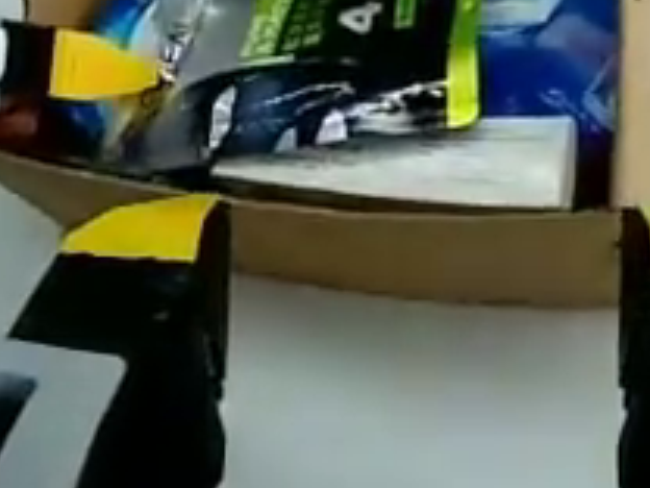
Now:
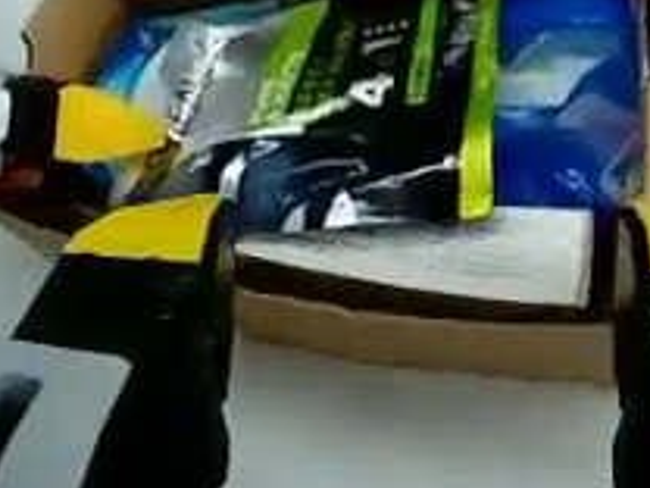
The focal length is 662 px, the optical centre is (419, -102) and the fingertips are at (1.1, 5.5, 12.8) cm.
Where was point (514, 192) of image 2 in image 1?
[499, 106]
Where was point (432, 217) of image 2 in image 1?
[421, 129]
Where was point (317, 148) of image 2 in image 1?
[307, 74]
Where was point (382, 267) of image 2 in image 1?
[373, 180]
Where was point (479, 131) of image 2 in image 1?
[465, 52]
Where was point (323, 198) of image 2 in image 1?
[313, 118]
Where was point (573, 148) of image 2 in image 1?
[556, 68]
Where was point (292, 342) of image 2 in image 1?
[287, 275]
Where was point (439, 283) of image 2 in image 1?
[430, 192]
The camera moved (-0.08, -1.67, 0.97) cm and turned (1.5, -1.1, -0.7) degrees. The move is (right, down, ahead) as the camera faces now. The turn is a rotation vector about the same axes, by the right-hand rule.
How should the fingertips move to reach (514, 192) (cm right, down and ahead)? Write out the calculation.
In image 1: (499, 106)
Lens distortion: too large to triangulate
Estimated depth ~ 16.6 cm
Right of the camera ~ 2.6 cm
Down from the camera ~ 8.0 cm
From the fingertips = (right, down, depth) - fingertips = (2.6, 8.0, 16.6) - (1.1, 5.5, 12.8) = (1.5, 2.5, 3.8) cm
Between the fingers? no
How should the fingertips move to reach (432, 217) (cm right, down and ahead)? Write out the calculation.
In image 1: (421, 129)
Lens distortion: too large to triangulate
Estimated depth ~ 16.4 cm
Right of the camera ~ 0.4 cm
Down from the camera ~ 8.6 cm
From the fingertips = (right, down, depth) - fingertips = (0.4, 8.6, 16.4) - (1.1, 5.5, 12.8) = (-0.7, 3.1, 3.6) cm
Between the fingers? no
